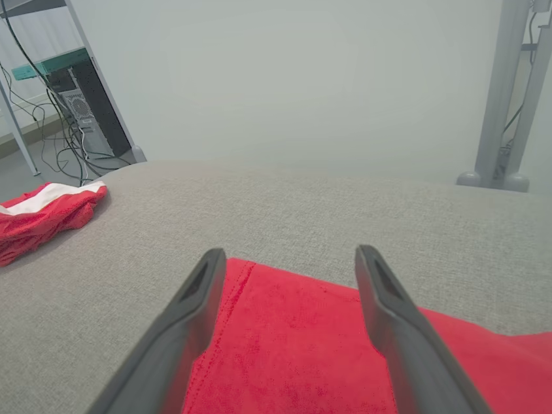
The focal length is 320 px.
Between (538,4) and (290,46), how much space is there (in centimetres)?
38.3

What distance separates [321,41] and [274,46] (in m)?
0.099

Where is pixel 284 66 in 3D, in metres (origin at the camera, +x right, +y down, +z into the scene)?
(0.017, -0.277, 0.655)

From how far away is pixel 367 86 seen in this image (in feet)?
1.942

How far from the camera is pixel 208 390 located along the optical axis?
0.142 metres

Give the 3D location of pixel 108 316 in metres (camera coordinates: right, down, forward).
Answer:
(-0.132, 0.086, 0.250)

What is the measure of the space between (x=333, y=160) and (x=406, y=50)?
0.831 feet

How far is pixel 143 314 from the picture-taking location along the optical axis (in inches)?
9.60

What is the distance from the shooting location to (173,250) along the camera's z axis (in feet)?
1.006

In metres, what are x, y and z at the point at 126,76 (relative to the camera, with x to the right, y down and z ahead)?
(-0.410, -0.356, 0.914)

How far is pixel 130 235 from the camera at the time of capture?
0.347 metres

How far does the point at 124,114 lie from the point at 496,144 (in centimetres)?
97.1

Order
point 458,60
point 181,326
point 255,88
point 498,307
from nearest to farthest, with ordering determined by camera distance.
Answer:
point 181,326
point 498,307
point 458,60
point 255,88

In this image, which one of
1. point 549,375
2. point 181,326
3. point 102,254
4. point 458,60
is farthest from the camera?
point 458,60

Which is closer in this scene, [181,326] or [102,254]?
[181,326]

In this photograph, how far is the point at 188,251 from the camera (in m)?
0.300

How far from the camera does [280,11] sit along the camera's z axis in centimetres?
60.1

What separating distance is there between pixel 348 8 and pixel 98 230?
507 millimetres

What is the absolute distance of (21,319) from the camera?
27.1 centimetres

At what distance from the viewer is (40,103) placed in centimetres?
211.7

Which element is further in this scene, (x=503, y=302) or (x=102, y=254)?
(x=102, y=254)

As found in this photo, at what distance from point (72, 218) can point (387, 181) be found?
1.196ft

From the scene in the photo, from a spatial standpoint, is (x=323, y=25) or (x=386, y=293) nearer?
(x=386, y=293)
